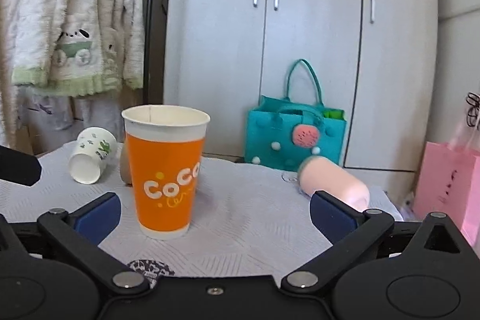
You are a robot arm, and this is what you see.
Estimate the width of the cup: is it above 10 cm? Answer yes or no.
Answer: no
Which horizontal direction in the frame leads the cup to the pink bag seen at (451, 184)?
Answer: right
how far and which way, in camera directions (left/right, up/down, forward/back), is the teal felt bag seen at (284, 131) from the pink bag seen at (451, 184)? Measure in cm.
Answer: left: 50, up: 16 and forward: 19
To reach the teal felt bag seen at (284, 131), which is stationary, would the cup move closer to the camera or farther from the camera?
Answer: farther
